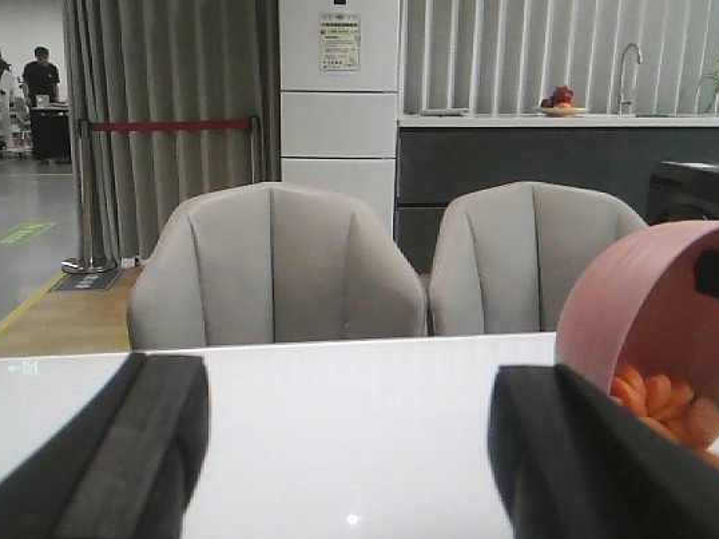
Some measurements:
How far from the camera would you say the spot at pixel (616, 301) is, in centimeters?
The camera is 29.6 centimeters from the spot at pixel (616, 301).
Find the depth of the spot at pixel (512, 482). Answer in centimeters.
Its depth is about 10.1 centimeters.
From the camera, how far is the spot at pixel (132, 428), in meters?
0.091 meters.
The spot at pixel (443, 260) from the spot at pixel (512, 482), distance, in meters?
Best guess: 1.046 meters.
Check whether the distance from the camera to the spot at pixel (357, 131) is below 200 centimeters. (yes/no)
no
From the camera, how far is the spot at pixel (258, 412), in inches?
27.6 inches from the camera.
